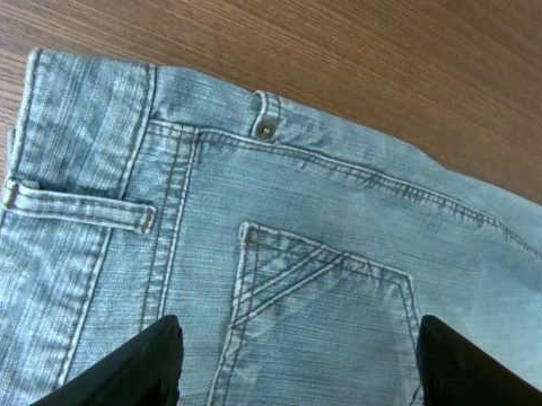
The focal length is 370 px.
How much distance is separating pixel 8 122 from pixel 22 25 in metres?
0.047

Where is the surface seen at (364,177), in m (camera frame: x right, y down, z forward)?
(0.061, -0.017, 0.235)

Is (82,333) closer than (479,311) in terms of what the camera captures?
Yes

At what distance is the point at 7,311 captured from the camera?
0.180m

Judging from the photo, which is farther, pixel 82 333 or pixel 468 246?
pixel 468 246

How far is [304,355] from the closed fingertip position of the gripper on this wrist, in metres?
0.145

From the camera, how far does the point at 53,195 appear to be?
18.5 cm

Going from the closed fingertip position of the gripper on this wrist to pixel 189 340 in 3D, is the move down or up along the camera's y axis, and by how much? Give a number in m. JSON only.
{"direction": "down", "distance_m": 0.041}

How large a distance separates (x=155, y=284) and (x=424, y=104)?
21.3 centimetres

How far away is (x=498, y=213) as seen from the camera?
0.896ft

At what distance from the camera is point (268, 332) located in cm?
21.9

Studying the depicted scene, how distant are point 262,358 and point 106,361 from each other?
16.3 cm

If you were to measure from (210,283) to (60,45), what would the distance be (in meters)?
0.143

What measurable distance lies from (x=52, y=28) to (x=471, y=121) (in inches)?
10.79

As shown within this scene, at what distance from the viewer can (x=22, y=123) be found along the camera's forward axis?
7.26 inches

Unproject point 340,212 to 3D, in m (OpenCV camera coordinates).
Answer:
(0.045, 0.006, 0.234)

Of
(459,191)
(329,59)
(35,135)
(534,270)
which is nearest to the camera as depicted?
(35,135)

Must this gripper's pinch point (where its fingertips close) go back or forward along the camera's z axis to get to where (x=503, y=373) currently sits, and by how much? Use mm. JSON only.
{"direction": "back", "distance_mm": 34}

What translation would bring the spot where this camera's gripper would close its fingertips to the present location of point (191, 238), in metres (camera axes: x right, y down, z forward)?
(-0.051, -0.014, 0.111)

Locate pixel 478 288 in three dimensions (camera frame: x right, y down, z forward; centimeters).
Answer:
(16.0, 6.6, 26.9)

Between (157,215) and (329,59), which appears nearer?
(157,215)

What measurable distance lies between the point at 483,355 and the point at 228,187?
0.164m

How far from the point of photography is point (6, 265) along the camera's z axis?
181 millimetres

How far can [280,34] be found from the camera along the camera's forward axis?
0.734ft

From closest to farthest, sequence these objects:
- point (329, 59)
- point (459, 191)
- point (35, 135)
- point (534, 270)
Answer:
point (35, 135) → point (329, 59) → point (459, 191) → point (534, 270)

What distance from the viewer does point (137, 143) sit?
0.643 feet

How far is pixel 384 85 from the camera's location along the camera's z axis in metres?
0.246
